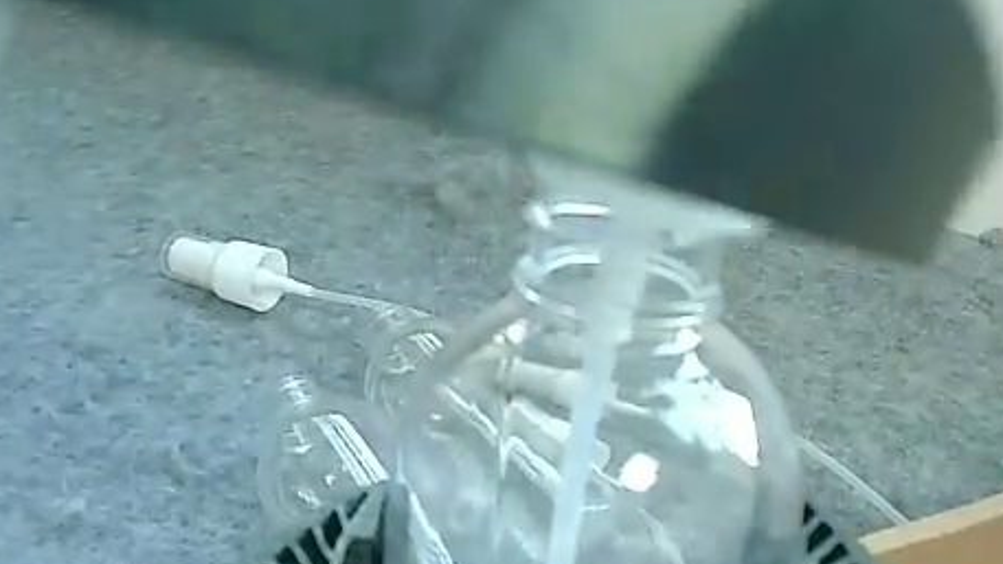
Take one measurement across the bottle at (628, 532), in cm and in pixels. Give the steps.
Real span ≈ 4.5 cm
Opposite edges: (392, 515), (794, 544)
Span in the image = sqrt((794 - 392)^2 + (544 - 515)^2) = 403 px
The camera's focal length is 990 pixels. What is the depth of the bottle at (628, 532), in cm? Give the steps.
Depth = focal length * real span / span in the image = 990 * 4.5 / 403 = 11.1 cm
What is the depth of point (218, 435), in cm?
30.2
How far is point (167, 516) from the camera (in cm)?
27.6
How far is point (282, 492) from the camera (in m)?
0.286
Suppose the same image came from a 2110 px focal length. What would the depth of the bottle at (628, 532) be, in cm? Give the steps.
Depth = focal length * real span / span in the image = 2110 * 4.5 / 403 = 23.6 cm
